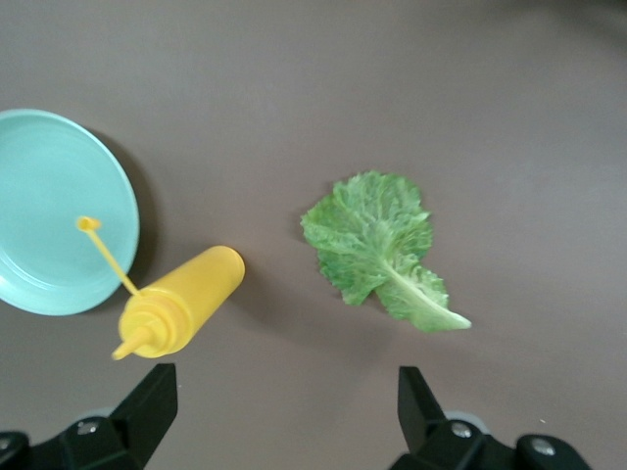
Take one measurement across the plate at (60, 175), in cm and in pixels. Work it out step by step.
Real size: about 18.9 cm
Edge pixels: (69, 119), (69, 313)
Size in pixels = 313 - 119 = 194 px
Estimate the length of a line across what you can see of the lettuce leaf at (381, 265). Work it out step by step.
Real size: about 14.0 cm
Edge pixels: (349, 179), (402, 318)
Size in pixels = sqrt((402 - 349)^2 + (318 - 179)^2) = 149 px
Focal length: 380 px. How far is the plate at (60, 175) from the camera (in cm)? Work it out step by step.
Distance from the camera = focal length * real size / size in pixels = 380 * 18.9 / 194 = 37.0 cm
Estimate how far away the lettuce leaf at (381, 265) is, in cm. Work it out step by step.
Distance from the camera = focal length * real size / size in pixels = 380 * 14.0 / 149 = 35.7 cm
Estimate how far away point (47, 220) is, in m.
0.38
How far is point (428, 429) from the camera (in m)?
0.11
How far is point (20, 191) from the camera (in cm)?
37.9
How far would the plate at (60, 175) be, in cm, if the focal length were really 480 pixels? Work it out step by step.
Distance from the camera = focal length * real size / size in pixels = 480 * 18.9 / 194 = 46.8 cm
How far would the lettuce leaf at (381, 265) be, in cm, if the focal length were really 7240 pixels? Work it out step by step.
Distance from the camera = focal length * real size / size in pixels = 7240 * 14.0 / 149 = 680.3 cm
